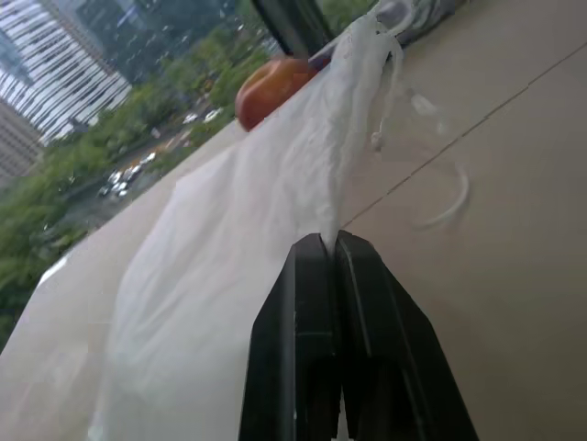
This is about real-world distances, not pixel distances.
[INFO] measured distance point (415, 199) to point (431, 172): 2.2cm
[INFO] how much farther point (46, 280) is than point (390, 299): 49.8cm
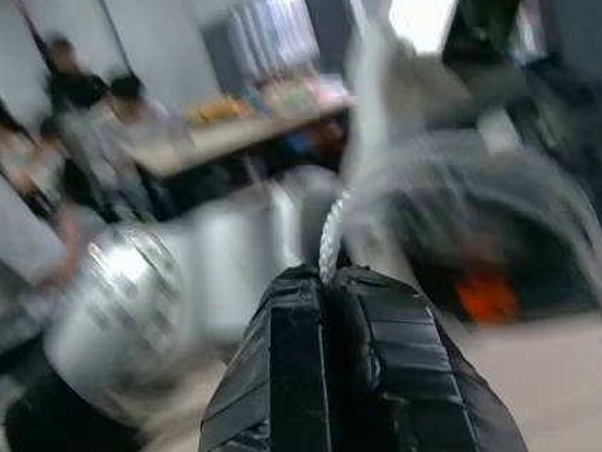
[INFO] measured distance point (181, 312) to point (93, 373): 4.6cm
